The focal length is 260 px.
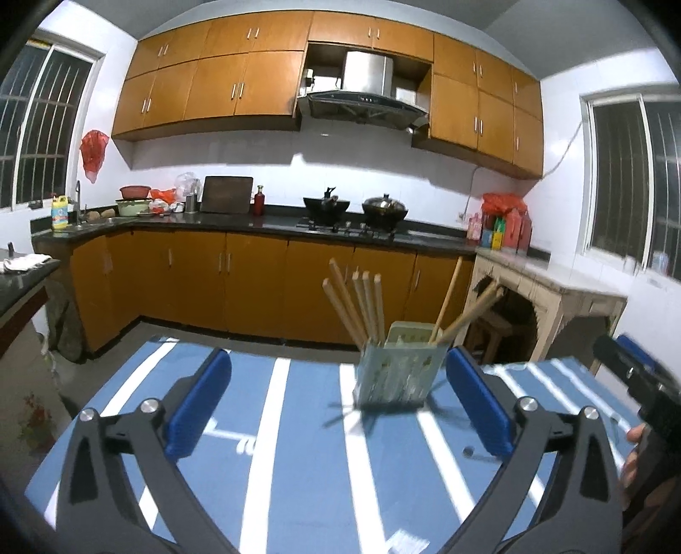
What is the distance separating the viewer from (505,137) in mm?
1521

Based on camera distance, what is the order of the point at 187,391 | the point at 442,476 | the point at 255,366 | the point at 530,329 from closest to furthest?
the point at 187,391 → the point at 442,476 → the point at 255,366 → the point at 530,329

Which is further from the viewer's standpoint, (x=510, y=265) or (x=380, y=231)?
(x=380, y=231)

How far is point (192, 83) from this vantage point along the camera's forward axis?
128.4cm

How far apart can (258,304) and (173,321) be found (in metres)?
0.70

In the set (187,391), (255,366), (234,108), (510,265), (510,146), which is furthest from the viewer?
(510,146)

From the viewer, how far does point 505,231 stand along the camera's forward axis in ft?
5.94

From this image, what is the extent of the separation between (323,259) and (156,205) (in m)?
1.50

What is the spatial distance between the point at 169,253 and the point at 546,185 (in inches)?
115.09

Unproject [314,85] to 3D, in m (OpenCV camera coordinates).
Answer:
(-0.205, -1.545, 1.676)

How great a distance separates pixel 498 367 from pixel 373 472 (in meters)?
0.46

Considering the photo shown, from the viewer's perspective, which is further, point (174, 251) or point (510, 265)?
point (174, 251)

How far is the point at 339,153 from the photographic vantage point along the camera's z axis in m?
1.87

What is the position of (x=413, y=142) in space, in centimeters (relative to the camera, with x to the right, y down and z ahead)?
(58.7, -108.1, 182.8)

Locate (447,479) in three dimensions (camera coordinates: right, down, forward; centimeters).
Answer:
(15.5, 29.0, 27.0)

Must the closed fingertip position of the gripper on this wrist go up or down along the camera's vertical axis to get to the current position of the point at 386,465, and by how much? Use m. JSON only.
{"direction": "down", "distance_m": 0.235}

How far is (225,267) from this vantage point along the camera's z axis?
1.50 m

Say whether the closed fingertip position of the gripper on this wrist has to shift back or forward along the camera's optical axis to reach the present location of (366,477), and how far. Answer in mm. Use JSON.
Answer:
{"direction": "forward", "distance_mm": 148}

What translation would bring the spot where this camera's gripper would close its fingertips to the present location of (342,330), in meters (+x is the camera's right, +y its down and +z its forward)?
(0.014, 0.303, 1.539)

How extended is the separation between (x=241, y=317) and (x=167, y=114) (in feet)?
5.33

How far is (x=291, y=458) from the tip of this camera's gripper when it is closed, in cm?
28.2

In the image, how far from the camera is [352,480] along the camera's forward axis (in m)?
0.27

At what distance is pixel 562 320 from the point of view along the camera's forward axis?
0.81 metres

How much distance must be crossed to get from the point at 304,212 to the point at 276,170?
40.8 centimetres

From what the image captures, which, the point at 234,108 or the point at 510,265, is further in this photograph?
the point at 234,108

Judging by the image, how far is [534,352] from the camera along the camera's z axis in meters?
0.89

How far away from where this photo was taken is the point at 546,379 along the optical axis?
504mm
